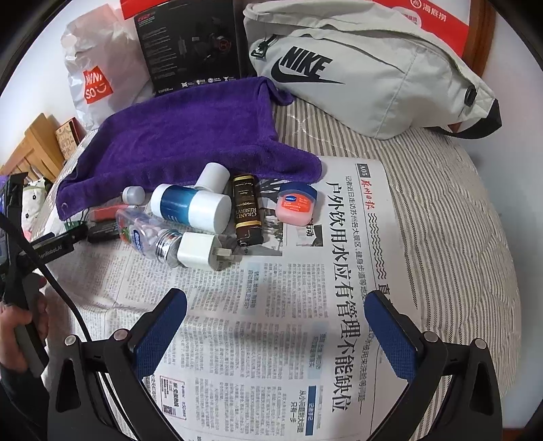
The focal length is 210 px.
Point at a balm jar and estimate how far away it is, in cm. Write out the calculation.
Pixel: (297, 198)
Endpoints: (291, 224), (300, 182)
Size in the image = √((300 − 291)² + (224 − 182)²) = 43 px
Physical size ≈ 4.0 cm
Distance from the camera = focal length × physical size / size in the image = 210 × 4.0 / 43 = 19.5 cm
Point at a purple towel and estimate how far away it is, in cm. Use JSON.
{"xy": [163, 140], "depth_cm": 26.2}
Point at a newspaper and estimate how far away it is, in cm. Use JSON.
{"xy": [274, 352], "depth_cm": 13.5}
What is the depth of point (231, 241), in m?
0.19
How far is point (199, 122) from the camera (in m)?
0.28
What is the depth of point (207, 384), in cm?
12.3
